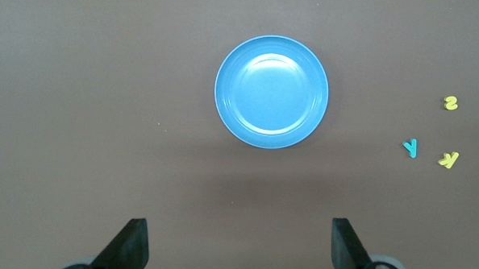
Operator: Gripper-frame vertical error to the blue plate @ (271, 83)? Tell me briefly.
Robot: The gripper should go 7.0 centimetres up.
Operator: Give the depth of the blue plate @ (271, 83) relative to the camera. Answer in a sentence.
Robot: The distance from the camera to the blue plate is 56.0 centimetres.
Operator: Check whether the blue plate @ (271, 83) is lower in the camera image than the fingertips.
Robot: No.
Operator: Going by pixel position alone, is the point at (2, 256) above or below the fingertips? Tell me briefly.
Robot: In the frame, the point at (2, 256) is below the fingertips.
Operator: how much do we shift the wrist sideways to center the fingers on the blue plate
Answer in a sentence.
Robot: Relative to the jaws, the side-to-side position of the blue plate is 2.9 centimetres to the right.
